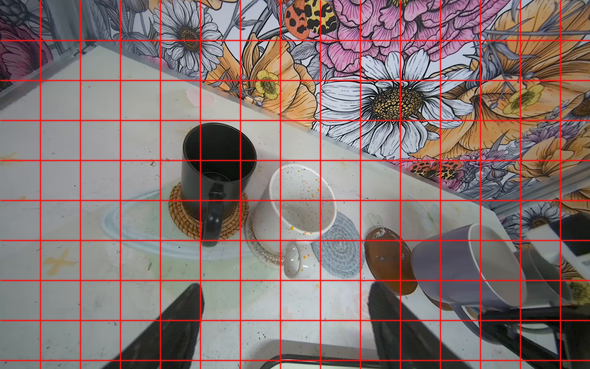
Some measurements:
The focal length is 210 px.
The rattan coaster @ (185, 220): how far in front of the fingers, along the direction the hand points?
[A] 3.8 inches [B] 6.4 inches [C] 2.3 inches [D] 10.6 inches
[B]

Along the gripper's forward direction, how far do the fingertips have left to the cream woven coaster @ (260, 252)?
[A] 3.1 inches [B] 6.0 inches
[B]

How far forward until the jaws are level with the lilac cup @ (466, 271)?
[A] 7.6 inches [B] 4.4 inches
[B]

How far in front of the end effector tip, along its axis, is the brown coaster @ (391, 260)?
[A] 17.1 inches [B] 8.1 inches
[B]

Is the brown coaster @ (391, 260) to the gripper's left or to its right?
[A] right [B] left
[A]

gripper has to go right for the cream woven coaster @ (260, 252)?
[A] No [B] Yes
[A]

